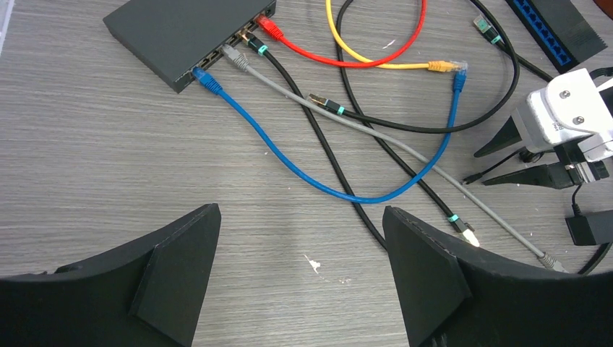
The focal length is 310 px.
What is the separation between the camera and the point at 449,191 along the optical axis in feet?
1.206

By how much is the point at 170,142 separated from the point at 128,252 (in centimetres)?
25.8

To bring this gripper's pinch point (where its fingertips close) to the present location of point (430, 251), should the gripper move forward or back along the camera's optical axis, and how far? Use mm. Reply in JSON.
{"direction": "back", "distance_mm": 54}

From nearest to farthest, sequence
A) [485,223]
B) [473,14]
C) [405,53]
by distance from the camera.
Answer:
[485,223]
[405,53]
[473,14]

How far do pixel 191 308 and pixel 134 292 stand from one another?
0.140 ft

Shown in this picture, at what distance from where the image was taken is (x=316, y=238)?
32.6cm

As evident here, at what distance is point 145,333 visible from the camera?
82 millimetres

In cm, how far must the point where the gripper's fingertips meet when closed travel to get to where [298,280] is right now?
18.6

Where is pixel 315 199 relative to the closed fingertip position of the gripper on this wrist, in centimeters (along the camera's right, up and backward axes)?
(1.3, -0.8, -18.7)

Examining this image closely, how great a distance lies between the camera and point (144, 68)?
336 mm

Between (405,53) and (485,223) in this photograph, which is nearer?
(485,223)

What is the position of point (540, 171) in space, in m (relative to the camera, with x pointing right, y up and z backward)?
(0.216, 0.002, -0.285)

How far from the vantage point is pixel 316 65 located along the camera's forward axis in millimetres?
377

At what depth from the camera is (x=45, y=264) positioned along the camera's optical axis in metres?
0.276

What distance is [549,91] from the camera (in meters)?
0.212

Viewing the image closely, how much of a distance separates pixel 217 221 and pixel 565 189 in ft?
1.481

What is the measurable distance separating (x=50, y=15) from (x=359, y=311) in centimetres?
45.2

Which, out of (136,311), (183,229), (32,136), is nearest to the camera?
(136,311)

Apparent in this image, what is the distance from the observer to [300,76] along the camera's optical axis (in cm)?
36.9

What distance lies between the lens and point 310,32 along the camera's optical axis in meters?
0.387

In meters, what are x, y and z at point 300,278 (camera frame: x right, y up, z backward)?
(-0.006, -0.105, -0.313)

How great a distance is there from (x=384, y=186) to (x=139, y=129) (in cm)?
26.9

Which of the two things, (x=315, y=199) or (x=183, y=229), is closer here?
(x=183, y=229)

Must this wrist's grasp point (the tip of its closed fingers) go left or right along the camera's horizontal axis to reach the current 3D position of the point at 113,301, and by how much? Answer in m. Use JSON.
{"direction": "left", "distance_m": 0.039}

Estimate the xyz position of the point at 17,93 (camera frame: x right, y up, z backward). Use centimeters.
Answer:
(-28.6, 8.0, -30.7)

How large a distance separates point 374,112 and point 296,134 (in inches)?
3.98

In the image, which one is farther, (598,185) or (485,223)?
(598,185)
